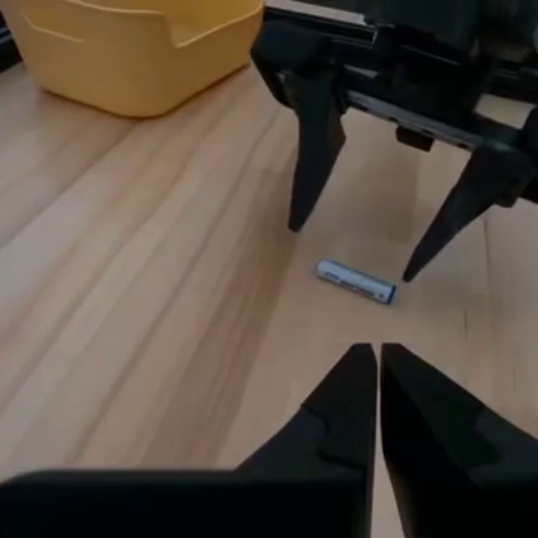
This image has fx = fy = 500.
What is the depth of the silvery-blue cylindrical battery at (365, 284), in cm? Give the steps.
Actual size ≈ 4.4 cm
Opposite edges: (317, 266), (394, 296)
Size in the image = √((394 − 317)² + (296 − 266)²) = 83 px
Depth = focal length × actual size ÷ size in the image = 500 × 4.4 ÷ 83 = 26.5 cm
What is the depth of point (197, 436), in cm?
19.3
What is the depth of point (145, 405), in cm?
19.9
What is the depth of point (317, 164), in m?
0.262
